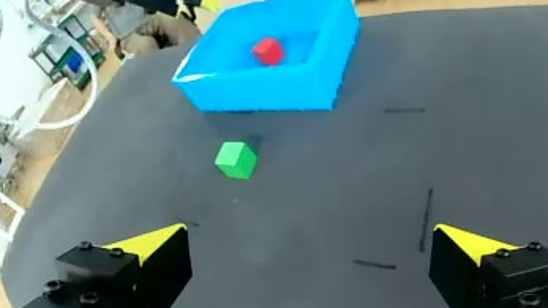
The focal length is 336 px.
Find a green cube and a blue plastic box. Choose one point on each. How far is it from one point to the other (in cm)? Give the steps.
Green cube: pixel (234, 160), depth ≈ 35.0 cm
Blue plastic box: pixel (310, 77), depth ≈ 34.4 cm
Gap in the image plane ≈ 12.1 cm
Depth gap = 35.0 − 34.4 = 0.6 cm
Distance = √(gap in the image plane² + depth gap²) = √(12.1² + 0.6²) = 12.1 cm
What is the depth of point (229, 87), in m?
0.40
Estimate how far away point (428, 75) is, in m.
0.36
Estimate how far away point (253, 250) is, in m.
0.30
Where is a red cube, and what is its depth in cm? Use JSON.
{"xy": [267, 49], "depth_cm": 46.1}
